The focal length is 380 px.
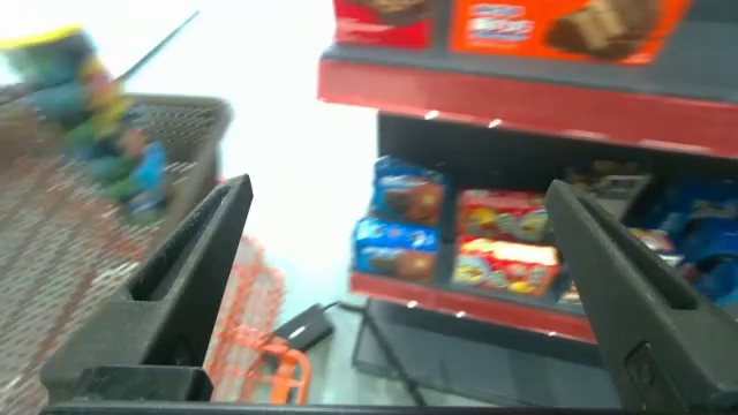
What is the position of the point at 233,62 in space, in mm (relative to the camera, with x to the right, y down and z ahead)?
(-709, -768, 1961)

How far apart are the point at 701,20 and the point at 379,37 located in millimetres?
339

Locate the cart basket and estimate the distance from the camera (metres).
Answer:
[185,127], 0.408 metres

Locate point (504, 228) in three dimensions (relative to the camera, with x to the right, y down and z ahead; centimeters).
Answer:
(22.9, 2.9, 66.1)

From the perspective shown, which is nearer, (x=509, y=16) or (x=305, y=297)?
(x=509, y=16)

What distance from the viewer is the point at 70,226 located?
394 mm

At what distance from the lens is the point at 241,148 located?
62.66 inches

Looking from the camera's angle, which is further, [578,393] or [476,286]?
[578,393]

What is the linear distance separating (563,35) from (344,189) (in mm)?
1122

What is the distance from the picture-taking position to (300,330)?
106.0cm

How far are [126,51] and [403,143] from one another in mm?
1782

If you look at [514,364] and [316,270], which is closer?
[514,364]

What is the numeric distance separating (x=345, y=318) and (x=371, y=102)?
2.754ft

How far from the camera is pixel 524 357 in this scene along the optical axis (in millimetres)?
950

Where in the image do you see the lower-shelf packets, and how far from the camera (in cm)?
[496, 235], 67.3 cm

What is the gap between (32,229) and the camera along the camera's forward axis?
38.9 centimetres

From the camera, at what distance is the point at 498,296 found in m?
0.626

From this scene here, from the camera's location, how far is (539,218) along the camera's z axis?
0.635 m

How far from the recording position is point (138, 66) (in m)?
1.904
